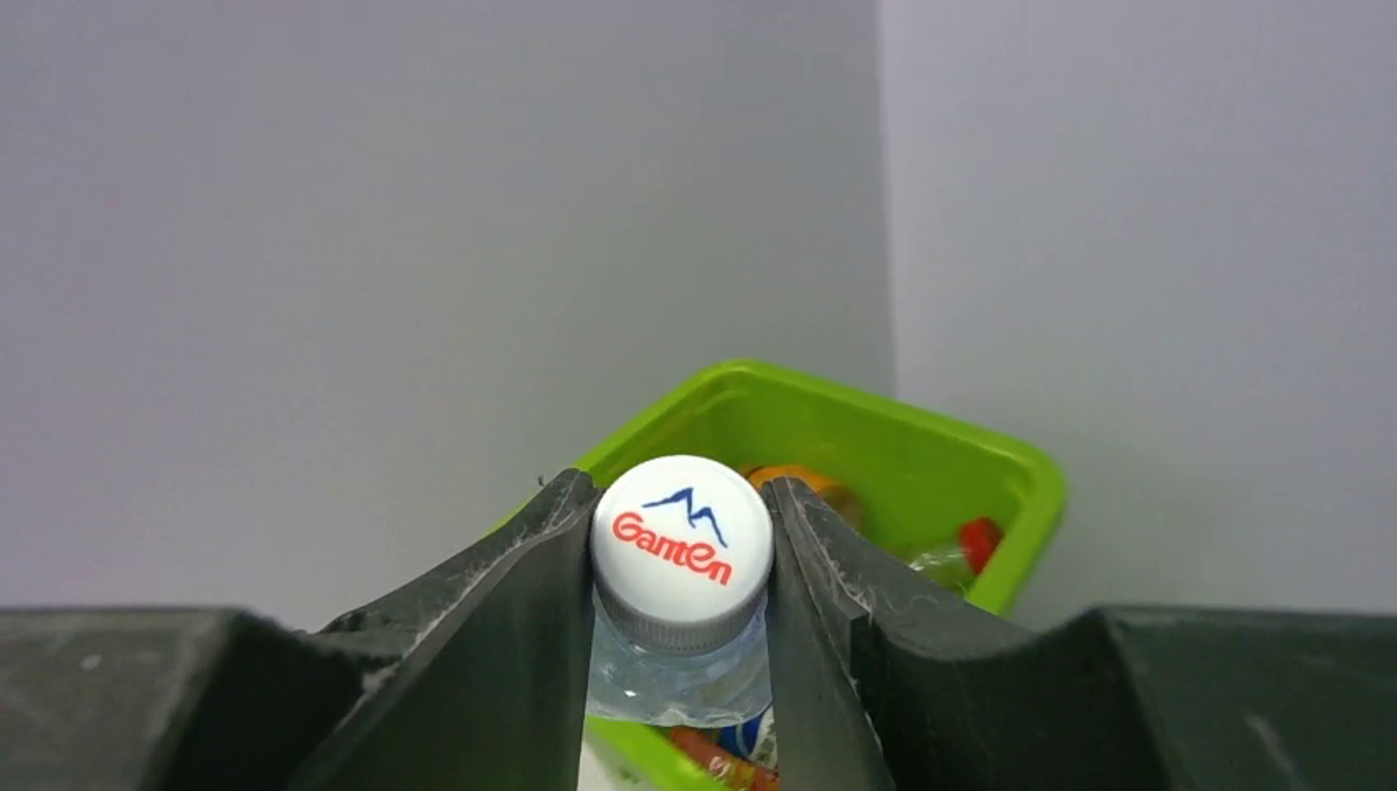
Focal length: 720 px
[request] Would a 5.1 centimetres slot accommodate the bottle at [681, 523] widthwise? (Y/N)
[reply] Y
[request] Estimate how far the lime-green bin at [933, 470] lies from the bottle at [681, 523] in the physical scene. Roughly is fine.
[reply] 42 centimetres
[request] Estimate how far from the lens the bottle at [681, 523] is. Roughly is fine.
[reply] 12 centimetres
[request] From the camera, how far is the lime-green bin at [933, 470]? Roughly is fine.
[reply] 50 centimetres
